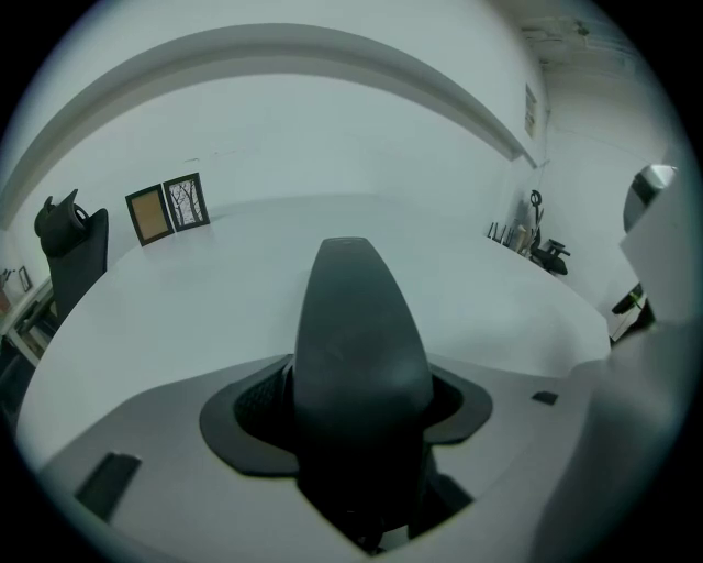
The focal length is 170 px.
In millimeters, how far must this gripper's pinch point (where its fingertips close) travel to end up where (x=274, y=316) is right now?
89

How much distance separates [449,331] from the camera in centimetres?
14.1

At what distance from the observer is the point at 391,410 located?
63mm

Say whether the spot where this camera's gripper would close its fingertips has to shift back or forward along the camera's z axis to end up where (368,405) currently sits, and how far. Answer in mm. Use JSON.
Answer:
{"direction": "back", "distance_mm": 46}

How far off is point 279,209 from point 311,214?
13.0cm

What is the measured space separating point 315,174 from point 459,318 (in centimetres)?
75.7

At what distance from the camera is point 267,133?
1.583ft

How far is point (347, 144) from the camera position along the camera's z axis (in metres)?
0.625

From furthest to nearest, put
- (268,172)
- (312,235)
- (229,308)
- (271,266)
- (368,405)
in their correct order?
(268,172) > (312,235) > (271,266) > (229,308) > (368,405)

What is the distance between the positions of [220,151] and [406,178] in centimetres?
90.7

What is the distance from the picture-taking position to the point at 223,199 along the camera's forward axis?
21.58 inches

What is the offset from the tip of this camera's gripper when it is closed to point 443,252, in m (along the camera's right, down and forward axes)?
(0.165, -0.102, 0.172)

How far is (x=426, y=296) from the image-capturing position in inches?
7.09

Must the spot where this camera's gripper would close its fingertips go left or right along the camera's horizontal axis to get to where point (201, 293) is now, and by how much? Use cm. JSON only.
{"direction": "left", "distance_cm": 18.5}

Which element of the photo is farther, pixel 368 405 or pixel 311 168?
pixel 311 168

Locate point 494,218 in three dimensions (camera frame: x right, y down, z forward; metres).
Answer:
(1.576, -0.655, 1.408)

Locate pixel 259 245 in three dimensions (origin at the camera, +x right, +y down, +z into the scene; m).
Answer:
(-0.153, -0.055, 0.258)

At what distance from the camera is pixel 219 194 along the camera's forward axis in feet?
1.731

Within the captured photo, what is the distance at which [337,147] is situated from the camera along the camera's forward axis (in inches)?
24.36

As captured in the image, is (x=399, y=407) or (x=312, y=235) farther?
(x=312, y=235)

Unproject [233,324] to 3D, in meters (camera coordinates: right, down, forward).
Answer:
(-0.108, 0.043, 0.131)

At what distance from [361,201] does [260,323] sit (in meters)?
0.600

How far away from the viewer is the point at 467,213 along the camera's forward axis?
1.189 meters

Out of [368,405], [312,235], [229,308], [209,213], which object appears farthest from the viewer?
[209,213]

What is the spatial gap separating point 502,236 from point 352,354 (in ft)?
7.140

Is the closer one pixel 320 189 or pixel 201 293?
pixel 201 293

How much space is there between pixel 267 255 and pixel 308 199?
472 mm
